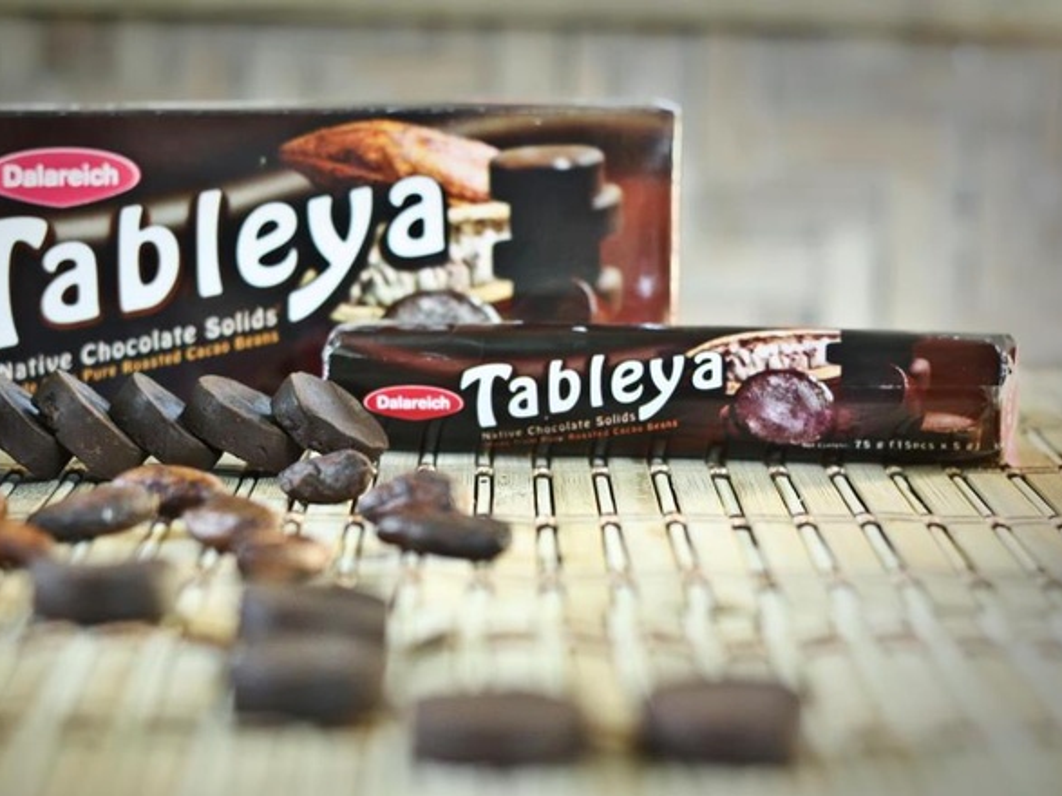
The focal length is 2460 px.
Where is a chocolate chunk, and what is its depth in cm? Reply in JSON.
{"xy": [498, 729], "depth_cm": 35.0}
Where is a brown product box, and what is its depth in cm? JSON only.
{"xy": [252, 230], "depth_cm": 51.3}
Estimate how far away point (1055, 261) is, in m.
0.600
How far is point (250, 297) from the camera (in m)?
0.515
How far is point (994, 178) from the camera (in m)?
0.597
